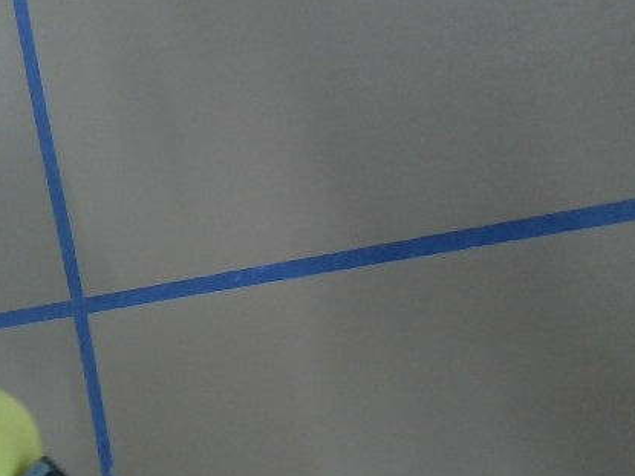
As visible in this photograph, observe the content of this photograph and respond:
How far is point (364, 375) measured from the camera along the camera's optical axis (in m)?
0.375

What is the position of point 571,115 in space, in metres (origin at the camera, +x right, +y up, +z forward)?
(0.120, 0.058, 0.346)

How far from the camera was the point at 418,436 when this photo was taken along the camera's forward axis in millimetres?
368

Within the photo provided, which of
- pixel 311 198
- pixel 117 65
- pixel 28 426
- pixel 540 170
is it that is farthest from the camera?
pixel 117 65

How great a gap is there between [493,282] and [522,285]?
0.045ft

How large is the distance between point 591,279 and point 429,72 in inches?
5.03

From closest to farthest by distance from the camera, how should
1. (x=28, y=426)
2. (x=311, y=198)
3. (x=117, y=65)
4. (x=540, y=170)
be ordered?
(x=28, y=426) → (x=540, y=170) → (x=311, y=198) → (x=117, y=65)

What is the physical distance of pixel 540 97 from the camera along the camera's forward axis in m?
0.350

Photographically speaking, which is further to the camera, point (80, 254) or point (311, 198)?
point (80, 254)

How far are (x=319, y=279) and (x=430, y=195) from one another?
0.241 feet

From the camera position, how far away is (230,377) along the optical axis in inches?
15.63

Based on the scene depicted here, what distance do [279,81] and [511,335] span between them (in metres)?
0.180

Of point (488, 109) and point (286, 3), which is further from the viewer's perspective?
point (286, 3)

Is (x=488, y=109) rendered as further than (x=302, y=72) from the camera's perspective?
No

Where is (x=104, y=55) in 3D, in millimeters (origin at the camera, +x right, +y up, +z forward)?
(-127, 109, 417)

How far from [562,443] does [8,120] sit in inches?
14.58

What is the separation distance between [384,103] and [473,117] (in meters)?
0.045

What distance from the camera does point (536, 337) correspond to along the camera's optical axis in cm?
35.1

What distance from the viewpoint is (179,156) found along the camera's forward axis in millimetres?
404

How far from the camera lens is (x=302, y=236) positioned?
384mm

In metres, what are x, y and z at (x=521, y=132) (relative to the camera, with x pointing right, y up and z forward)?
(0.098, 0.051, 0.353)

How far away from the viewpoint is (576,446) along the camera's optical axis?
34.7 cm

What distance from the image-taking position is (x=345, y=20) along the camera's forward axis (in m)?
0.376
